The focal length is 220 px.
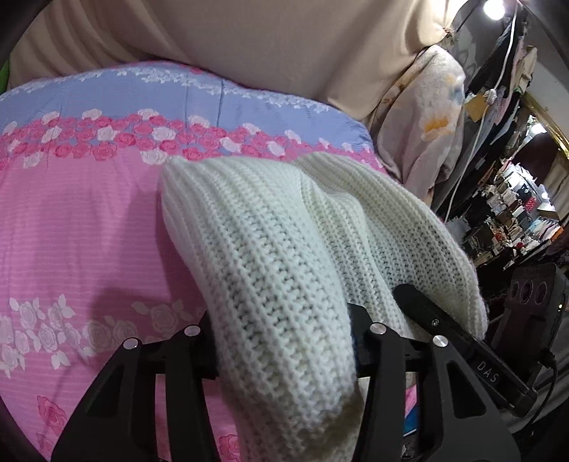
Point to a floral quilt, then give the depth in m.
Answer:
(350,131), 0.574 m

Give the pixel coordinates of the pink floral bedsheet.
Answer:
(89, 231)

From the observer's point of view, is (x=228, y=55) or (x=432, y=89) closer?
(x=228, y=55)

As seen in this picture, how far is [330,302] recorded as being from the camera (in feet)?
0.270

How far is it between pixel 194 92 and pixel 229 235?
15.94 inches

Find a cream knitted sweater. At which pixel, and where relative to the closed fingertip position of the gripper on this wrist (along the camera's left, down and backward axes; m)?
(285, 231), offset (-0.001, -0.034, 0.032)

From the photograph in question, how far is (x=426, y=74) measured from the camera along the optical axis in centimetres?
47.8

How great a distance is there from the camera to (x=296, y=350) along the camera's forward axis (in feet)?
0.224

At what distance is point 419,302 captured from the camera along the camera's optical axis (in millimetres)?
119

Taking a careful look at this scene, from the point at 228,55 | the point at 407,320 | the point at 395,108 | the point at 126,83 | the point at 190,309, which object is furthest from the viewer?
the point at 395,108

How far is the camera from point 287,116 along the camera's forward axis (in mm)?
455

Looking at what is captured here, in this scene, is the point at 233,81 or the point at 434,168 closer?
the point at 233,81

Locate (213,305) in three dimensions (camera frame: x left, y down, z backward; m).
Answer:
(0.031, 0.033, -0.088)

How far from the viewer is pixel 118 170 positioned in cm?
19.4

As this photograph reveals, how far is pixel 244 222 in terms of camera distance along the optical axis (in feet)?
0.324

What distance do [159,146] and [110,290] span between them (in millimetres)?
199

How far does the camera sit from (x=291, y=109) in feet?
1.587

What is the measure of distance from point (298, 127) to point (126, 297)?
1.505 feet

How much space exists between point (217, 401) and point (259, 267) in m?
0.137

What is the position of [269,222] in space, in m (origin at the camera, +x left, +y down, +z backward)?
(0.007, -0.004, -0.100)
